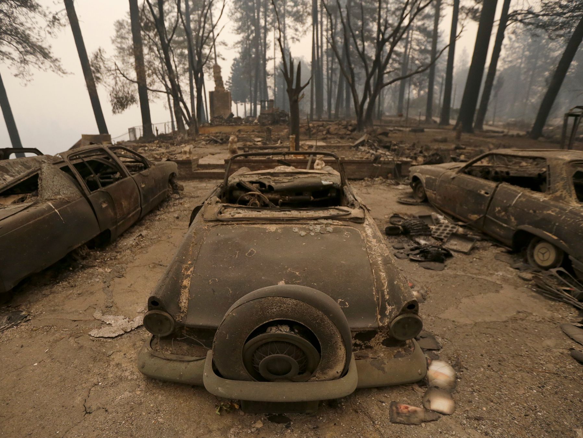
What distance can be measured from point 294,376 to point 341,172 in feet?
7.97

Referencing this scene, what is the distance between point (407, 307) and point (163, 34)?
2098 centimetres

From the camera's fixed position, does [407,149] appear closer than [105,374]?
No

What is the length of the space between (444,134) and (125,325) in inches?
848

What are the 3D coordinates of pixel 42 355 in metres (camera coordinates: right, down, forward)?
(-2.10, 1.15, 2.46)

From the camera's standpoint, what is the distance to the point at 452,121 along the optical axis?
118 feet

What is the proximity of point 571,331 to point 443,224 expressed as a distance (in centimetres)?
242

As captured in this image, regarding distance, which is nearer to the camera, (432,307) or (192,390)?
(192,390)

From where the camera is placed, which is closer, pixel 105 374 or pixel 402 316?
pixel 402 316

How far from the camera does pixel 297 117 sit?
35.6 ft

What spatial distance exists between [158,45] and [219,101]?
7.61m

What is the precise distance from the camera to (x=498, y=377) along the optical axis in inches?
85.1

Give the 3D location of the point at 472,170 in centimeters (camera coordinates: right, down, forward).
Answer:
(329, -89, 534)

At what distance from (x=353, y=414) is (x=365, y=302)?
70 centimetres

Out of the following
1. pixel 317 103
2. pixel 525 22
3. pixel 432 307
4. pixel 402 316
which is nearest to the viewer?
pixel 402 316

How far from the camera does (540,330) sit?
2.71 m

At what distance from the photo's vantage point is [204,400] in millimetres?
1958

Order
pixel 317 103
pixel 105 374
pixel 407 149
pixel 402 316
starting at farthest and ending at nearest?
pixel 317 103 → pixel 407 149 → pixel 105 374 → pixel 402 316

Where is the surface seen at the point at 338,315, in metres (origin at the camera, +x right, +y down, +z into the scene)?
(0.25, 0.52, 1.57)

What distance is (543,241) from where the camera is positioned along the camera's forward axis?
3.62 meters

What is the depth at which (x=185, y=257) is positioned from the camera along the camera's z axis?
2215 mm

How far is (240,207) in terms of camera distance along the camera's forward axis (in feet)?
9.28

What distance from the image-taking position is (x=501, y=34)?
64.0 feet
